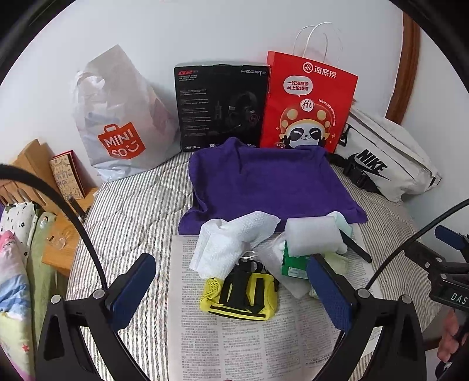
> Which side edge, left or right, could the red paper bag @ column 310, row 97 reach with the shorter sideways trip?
right
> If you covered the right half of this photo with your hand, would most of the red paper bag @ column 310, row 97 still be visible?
no
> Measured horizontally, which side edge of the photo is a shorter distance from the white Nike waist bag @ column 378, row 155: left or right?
right
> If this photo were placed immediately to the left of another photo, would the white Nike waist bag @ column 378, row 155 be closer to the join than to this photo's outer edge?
yes
